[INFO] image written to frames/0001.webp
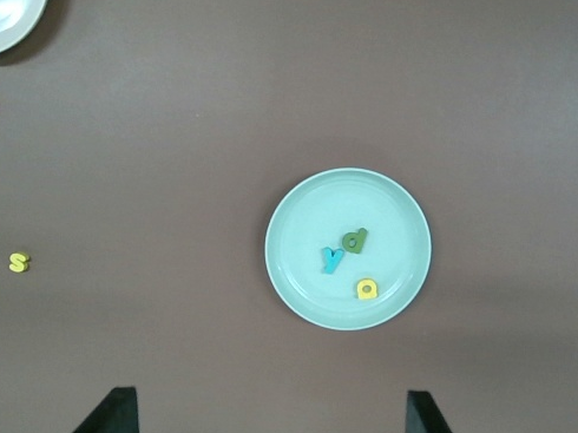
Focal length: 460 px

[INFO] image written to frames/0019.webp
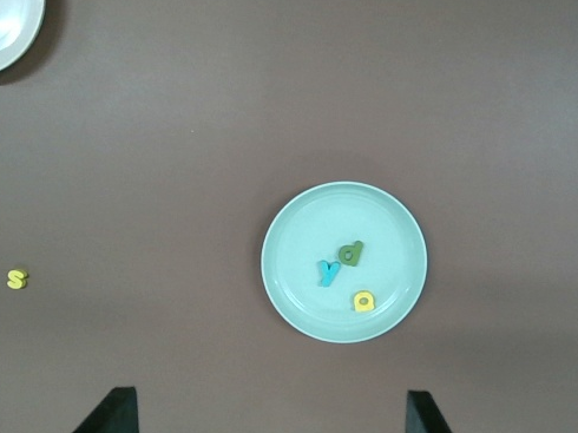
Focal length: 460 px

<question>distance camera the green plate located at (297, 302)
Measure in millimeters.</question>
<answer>570 millimeters</answer>
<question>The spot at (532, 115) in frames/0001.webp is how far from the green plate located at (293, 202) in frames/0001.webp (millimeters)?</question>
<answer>302 millimeters</answer>
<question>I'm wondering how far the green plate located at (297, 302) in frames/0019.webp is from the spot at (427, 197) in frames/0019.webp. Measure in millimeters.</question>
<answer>206 millimeters</answer>
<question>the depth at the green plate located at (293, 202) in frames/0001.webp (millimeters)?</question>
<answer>548 millimeters</answer>
